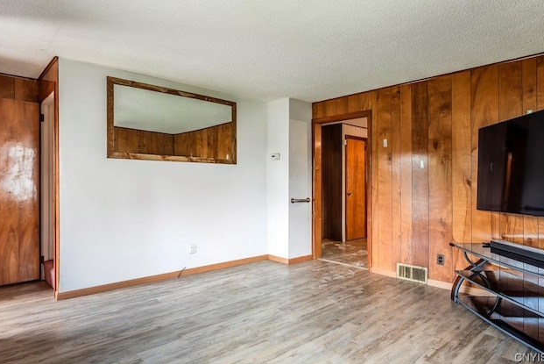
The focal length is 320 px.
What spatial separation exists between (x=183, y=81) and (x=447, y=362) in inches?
153

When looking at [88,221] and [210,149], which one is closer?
[88,221]

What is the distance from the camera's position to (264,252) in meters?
5.10

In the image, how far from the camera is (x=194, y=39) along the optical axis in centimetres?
277

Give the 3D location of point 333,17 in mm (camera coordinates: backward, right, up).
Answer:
(-2408, 461, 1235)

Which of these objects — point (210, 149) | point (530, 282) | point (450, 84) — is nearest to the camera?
point (530, 282)

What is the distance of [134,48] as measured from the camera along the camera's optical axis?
3005 mm

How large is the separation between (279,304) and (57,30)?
3.15m

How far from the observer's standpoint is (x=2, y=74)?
148 inches

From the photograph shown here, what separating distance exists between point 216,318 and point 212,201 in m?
1.92

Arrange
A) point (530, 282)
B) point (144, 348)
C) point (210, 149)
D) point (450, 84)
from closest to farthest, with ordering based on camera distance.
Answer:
1. point (144, 348)
2. point (530, 282)
3. point (450, 84)
4. point (210, 149)

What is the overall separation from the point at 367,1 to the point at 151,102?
278 cm

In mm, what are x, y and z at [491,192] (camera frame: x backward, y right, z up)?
(-3139, 2145, -102)

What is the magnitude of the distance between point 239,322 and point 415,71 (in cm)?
324

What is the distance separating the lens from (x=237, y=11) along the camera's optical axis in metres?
2.31

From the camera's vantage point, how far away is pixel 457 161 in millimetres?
3632

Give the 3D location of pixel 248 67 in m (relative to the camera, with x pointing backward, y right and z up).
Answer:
(-3.51, -0.26, 1.25)

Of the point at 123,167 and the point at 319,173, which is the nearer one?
the point at 123,167

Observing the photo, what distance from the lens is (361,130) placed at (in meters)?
7.04

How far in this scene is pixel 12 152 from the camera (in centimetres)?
385

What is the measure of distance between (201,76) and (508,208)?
11.4ft

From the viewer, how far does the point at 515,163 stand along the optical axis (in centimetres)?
285

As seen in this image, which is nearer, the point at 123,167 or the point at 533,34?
the point at 533,34
